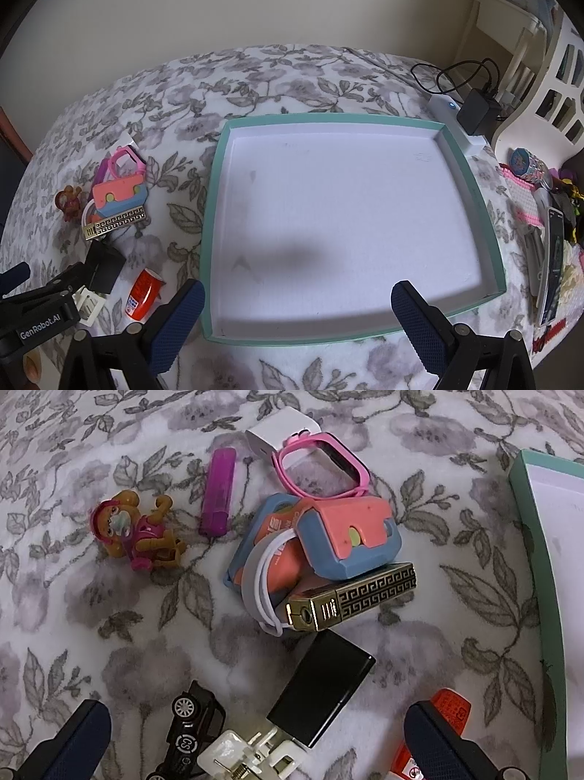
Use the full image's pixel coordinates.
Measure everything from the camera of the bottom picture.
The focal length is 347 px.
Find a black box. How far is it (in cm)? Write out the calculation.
Position in the image: (322, 688)
Endpoints: (287, 734), (350, 642)
Apparent size = √((350 - 287)² + (734 - 642)²) = 112 px
Actual size ≈ 5.0 cm
Distance from the camera = focal length · actual size / apparent size = 347 · 5.0 / 112 = 15.5 cm
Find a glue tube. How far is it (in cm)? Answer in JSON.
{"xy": [402, 778], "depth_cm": 14.6}
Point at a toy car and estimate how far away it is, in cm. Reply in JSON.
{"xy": [184, 739], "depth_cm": 16.0}
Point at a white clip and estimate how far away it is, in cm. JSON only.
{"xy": [246, 772], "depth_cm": 13.8}
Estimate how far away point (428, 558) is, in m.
0.198
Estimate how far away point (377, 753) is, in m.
0.165
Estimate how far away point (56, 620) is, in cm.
23.7
